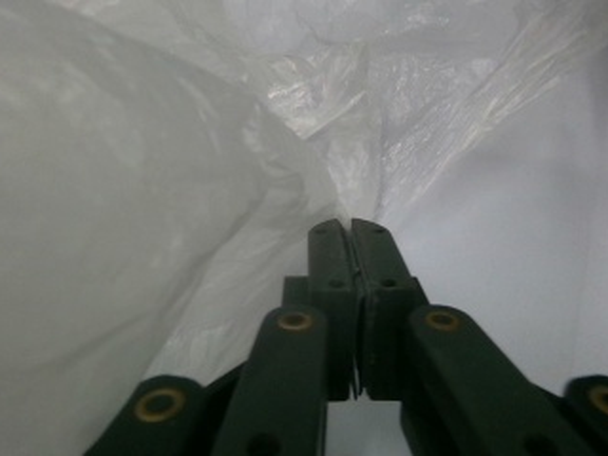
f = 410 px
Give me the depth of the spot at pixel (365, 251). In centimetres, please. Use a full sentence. The camera sees the spot at pixel (365, 251) at a depth of 9.0 centimetres.
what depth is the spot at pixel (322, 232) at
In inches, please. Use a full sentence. Relative to the camera, the spot at pixel (322, 232) sits at a depth of 4.1 inches.
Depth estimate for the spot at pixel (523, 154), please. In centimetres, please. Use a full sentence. The distance between the lens and the spot at pixel (523, 154) is 13.7 centimetres.
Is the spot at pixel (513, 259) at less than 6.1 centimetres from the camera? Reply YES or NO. NO
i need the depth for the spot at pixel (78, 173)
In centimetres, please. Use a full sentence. The depth of the spot at pixel (78, 173) is 17.0 centimetres.
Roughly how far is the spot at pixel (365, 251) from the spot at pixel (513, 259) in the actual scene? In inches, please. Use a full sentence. The real-world distance between the spot at pixel (365, 251) and the spot at pixel (513, 259) is approximately 2.1 inches.
